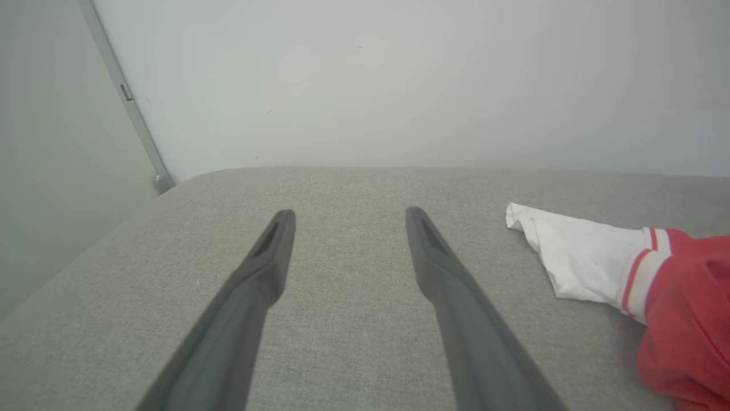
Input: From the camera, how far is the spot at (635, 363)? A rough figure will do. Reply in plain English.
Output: About 165 mm.
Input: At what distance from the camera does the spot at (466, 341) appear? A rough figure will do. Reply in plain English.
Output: Somewhere near 61 mm.
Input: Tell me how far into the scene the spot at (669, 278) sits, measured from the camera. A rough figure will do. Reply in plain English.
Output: The spot at (669, 278) sits about 158 mm away.
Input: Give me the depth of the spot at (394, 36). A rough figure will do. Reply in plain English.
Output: It's about 501 mm away.
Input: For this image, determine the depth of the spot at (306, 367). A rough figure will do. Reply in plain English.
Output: Depth: 180 mm.
